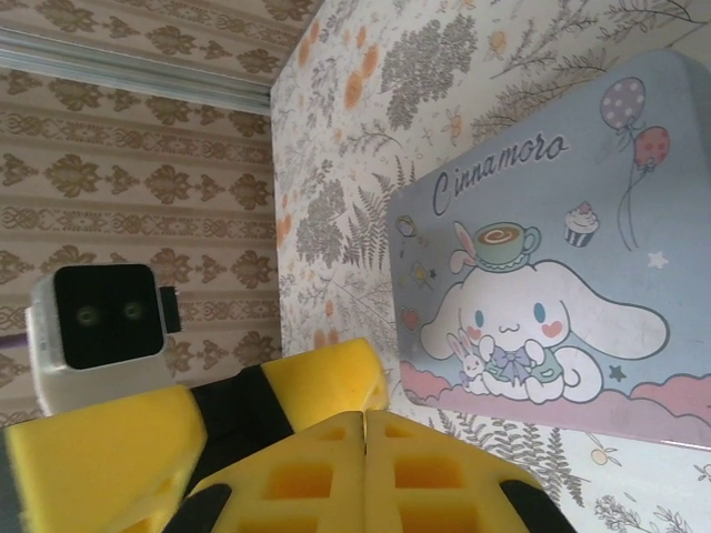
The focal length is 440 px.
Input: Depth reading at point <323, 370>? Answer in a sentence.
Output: It's about 0.165 metres away.
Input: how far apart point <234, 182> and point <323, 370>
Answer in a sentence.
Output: It comes to 0.672 metres.
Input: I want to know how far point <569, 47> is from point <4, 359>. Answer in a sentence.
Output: It comes to 0.733 metres.
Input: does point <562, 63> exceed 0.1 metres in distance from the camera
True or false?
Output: true
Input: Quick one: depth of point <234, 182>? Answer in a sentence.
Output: I'd say 0.776 metres.
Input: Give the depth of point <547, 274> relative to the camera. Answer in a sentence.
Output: I'd estimate 0.175 metres.
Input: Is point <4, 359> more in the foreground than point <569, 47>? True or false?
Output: false
